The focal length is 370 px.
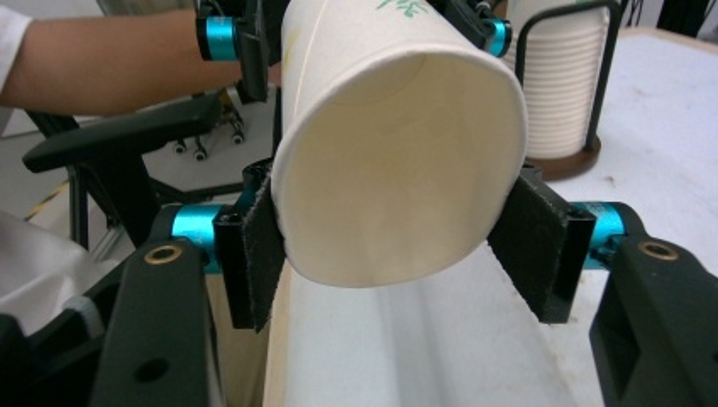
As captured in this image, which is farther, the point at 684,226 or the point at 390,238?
the point at 684,226

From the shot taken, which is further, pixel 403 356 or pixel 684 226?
pixel 684 226

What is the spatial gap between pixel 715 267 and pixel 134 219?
0.579 meters

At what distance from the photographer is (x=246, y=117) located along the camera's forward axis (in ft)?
7.822

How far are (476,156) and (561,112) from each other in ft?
0.777

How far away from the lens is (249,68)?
0.134 metres

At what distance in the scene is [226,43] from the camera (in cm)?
15.2

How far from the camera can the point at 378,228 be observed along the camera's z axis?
0.106m

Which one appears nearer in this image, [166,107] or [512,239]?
[512,239]

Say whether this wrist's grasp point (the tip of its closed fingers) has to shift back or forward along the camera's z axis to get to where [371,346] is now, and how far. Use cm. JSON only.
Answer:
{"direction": "forward", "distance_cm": 10.3}

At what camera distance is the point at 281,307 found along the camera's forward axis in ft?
0.822

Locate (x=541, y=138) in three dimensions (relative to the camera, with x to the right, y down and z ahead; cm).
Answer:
(15.0, -5.3, 30.0)

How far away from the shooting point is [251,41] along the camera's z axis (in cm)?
13.2

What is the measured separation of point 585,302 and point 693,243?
0.291 feet

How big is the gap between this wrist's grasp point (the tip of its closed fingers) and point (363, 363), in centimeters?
12.8

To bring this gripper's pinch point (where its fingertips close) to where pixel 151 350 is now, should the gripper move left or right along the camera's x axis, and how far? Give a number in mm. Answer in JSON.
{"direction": "left", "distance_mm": 37}

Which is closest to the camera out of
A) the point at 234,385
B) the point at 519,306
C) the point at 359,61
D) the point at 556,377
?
the point at 359,61

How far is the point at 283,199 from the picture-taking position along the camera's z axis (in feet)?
0.280

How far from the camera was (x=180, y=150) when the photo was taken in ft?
7.098

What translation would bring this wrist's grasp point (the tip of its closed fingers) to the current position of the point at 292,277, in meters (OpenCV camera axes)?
(-0.058, 0.048, 0.159)

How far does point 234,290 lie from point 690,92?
19.36 inches

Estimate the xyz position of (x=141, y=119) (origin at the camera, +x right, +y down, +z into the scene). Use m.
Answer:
(-0.273, -0.105, 0.461)

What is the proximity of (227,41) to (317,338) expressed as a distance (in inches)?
6.68

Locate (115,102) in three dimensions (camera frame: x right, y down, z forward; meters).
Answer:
(-0.232, -0.096, 0.350)

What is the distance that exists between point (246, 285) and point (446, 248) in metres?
0.057

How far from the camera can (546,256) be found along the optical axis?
8.0 cm

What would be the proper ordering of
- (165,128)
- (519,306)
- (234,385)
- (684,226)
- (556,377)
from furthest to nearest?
(165,128) > (234,385) > (684,226) > (519,306) > (556,377)
